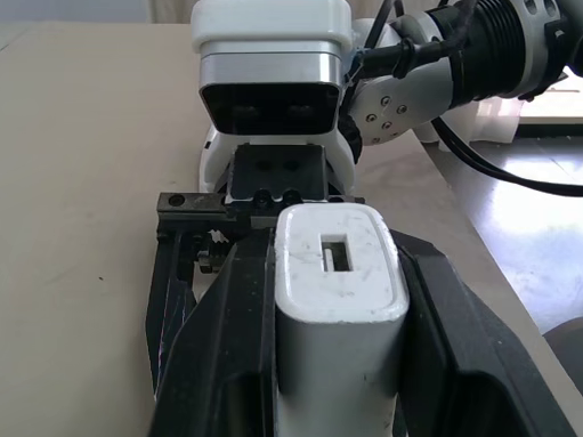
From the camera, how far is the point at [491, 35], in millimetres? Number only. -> 234
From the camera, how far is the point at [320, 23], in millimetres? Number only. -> 127
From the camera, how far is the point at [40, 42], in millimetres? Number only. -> 525
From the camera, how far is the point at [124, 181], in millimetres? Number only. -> 287
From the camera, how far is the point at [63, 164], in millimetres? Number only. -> 302
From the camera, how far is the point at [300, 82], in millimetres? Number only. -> 128
